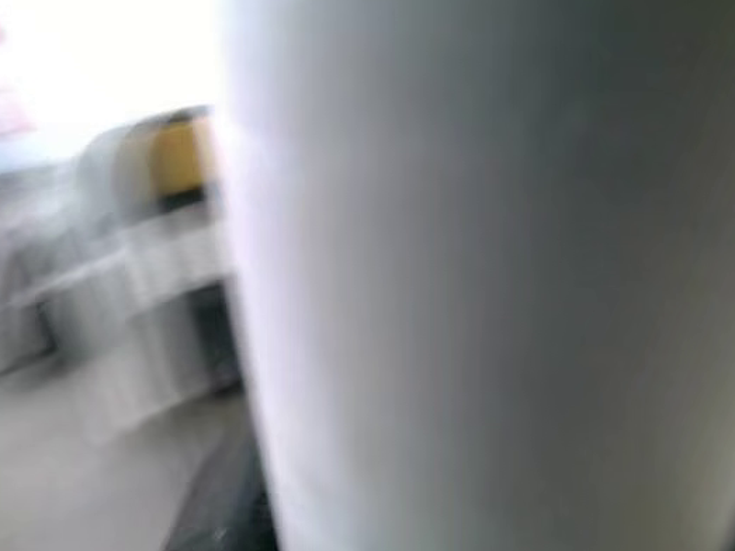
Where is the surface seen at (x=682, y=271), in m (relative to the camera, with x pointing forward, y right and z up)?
(0.053, 0.031, 0.000)

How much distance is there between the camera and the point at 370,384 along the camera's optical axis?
2.39 inches

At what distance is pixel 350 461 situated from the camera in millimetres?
66

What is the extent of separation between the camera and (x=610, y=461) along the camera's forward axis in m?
0.06

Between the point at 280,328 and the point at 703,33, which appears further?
the point at 280,328

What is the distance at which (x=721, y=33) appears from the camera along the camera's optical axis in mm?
46

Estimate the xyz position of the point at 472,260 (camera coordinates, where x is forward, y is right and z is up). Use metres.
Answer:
(0.053, 0.010, 0.001)

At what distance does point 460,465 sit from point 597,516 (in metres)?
0.02

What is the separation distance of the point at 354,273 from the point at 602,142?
0.086ft

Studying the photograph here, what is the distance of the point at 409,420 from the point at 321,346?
0.041 ft

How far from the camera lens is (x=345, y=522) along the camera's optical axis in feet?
0.22

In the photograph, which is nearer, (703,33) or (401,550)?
(703,33)

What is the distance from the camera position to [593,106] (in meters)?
0.05

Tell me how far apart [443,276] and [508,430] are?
0.060 ft

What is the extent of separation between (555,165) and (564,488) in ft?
0.12

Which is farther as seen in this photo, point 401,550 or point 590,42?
point 401,550

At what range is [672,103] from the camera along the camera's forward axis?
48 mm

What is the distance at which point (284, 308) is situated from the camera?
0.07 meters

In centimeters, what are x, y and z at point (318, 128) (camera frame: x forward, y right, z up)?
(5.6, -0.5, 1.4)

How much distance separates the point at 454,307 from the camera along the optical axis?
2.16 inches
